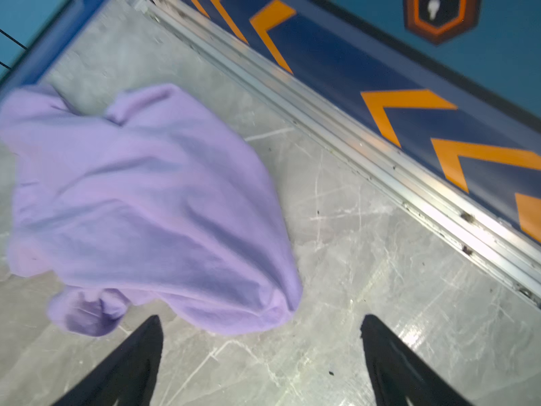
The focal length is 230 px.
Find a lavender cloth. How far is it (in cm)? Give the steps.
Location: (146, 209)
Edge pixels: (147, 88), (149, 300)
Span in the image = √((149 - 147)² + (300 - 88)²) = 212 px
Physical span ≈ 18.9 cm
Distance = focal length × physical span / span in the image = 230 × 18.9 / 212 = 20.5 cm
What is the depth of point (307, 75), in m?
0.292
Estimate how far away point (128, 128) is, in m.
0.217
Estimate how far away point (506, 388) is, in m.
0.184
